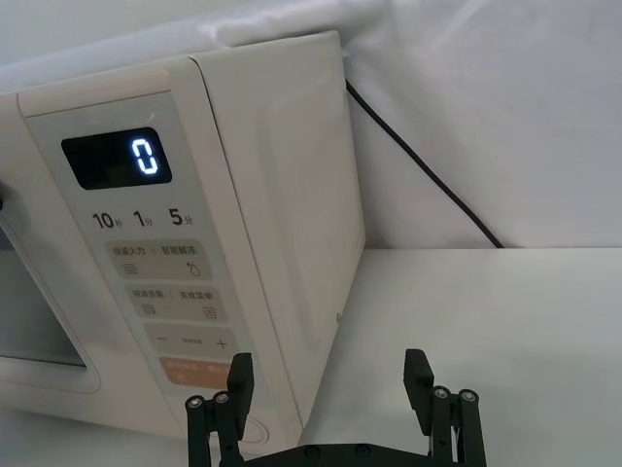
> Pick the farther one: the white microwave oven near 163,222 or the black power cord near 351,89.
the black power cord
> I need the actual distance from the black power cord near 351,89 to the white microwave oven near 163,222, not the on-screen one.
about 29.7 centimeters
